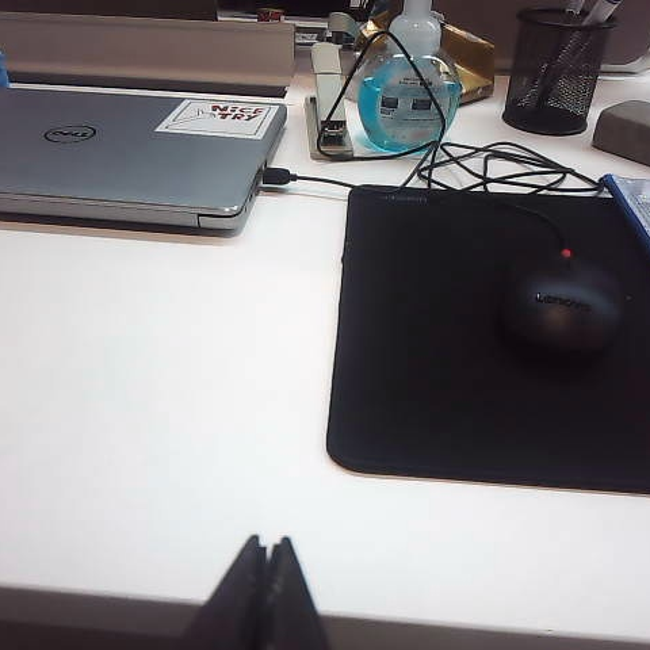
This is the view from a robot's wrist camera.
(1) Can you tell me the distance from the gripper's fingers to the mouse at 561,305? (Unit: centimeters)
Solution: 25.8
